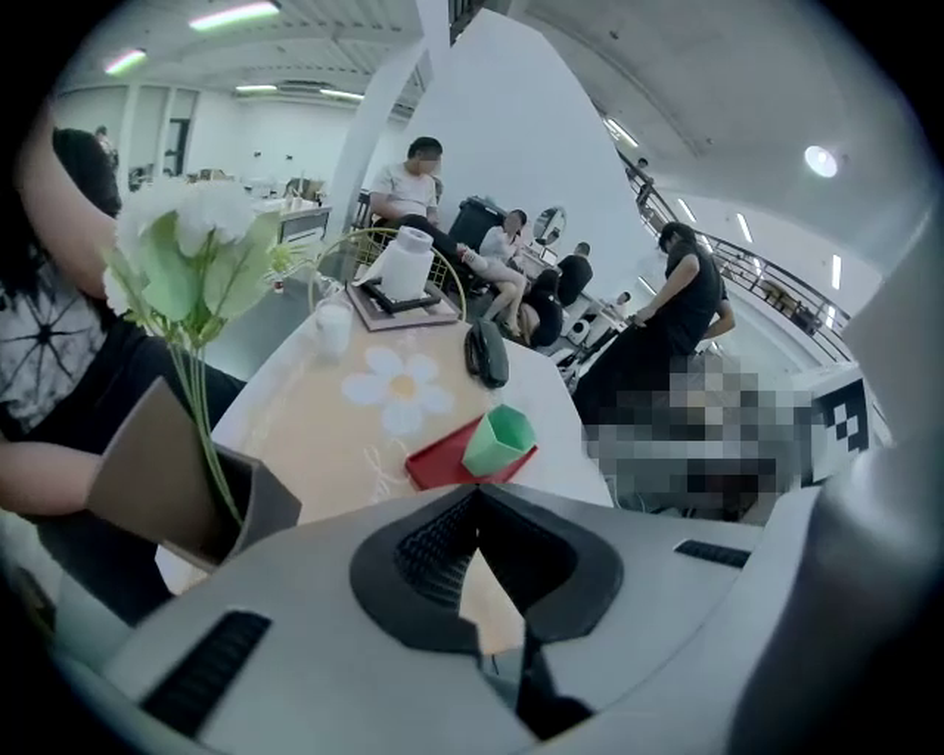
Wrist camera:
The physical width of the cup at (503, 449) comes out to 2.4 inches.
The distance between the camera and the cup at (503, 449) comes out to 9.5 inches.
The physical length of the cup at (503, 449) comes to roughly 4.0 inches.
